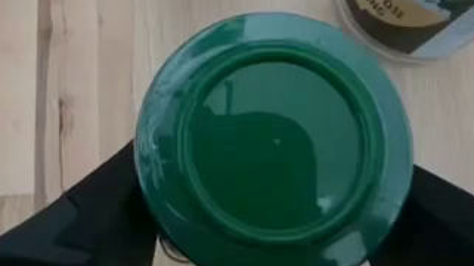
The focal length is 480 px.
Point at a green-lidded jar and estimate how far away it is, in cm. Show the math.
Pixel: (273, 147)
Edge pixels: (175, 53), (373, 250)
Size in the image = sqrt((373 - 175)^2 + (250 - 53)^2) = 279 px
Real size: about 4.5 cm
Distance from the camera = focal length * real size / size in the image = 480 * 4.5 / 279 = 7.7 cm
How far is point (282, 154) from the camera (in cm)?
7.5
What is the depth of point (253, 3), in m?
0.199
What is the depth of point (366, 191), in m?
0.076
